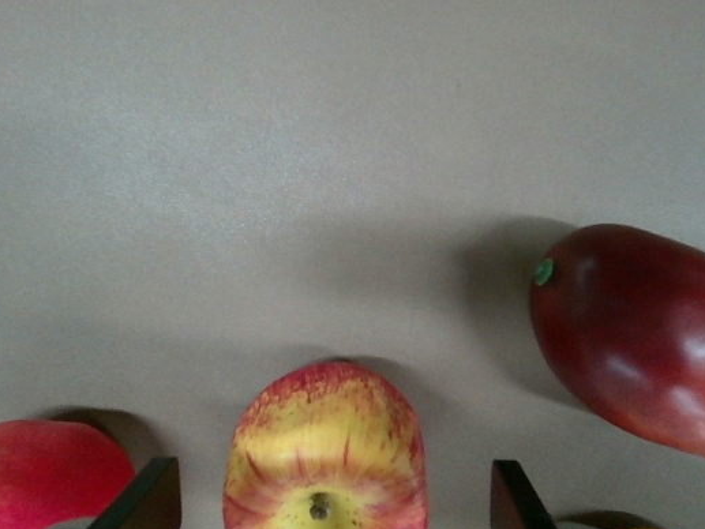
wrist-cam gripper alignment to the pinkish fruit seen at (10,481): Left: 102 mm, up: 2 mm
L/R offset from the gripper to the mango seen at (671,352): Right: 99 mm
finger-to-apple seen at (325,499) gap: 8 mm
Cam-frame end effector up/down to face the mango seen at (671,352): Up
